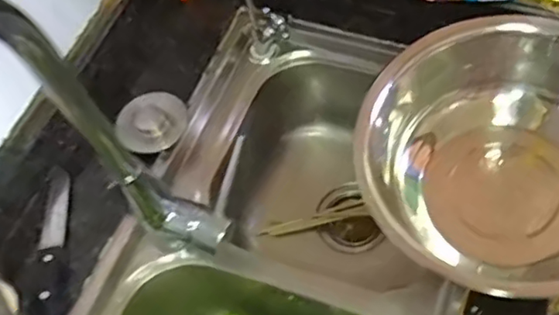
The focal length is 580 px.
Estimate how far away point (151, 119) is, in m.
0.685
